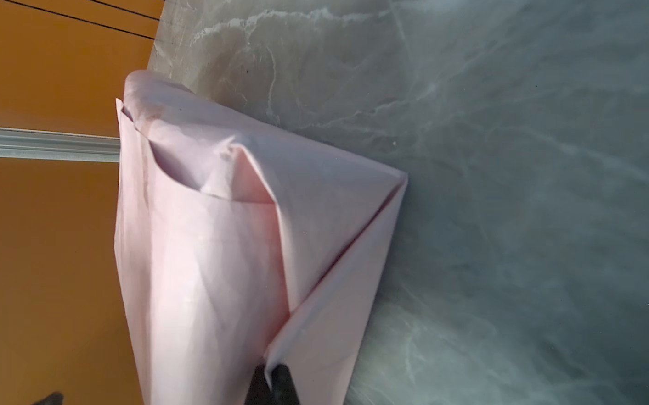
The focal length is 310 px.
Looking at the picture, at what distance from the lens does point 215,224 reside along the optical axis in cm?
7.9

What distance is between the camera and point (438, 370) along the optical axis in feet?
0.38

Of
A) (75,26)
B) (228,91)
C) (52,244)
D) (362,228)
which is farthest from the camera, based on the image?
(52,244)

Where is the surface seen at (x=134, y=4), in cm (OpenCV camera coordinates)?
(-26.1, -25.6, 38.9)

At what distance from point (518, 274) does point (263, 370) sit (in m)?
0.08

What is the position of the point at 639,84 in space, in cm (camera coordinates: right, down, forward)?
(6.8, -2.5, 8.2)

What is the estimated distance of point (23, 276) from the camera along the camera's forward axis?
49.9 cm

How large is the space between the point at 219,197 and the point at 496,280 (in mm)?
85

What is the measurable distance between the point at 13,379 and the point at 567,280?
0.76 metres

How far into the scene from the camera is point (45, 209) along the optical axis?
0.55 m

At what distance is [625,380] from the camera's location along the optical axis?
0.275 feet

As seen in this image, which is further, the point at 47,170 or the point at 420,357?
the point at 47,170

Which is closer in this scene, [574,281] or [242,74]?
[574,281]

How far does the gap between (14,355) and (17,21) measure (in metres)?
0.52

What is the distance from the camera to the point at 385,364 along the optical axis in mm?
132

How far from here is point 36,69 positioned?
42.8cm

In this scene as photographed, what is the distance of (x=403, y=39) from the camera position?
0.12 meters

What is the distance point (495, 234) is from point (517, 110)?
34mm

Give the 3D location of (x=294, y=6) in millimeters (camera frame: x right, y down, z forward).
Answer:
(-18, -103, 174)

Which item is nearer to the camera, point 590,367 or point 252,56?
point 590,367

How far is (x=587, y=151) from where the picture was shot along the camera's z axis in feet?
0.29

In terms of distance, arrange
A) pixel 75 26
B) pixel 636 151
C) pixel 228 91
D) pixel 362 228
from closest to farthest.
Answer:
1. pixel 636 151
2. pixel 362 228
3. pixel 228 91
4. pixel 75 26

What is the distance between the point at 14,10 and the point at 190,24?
0.27 meters
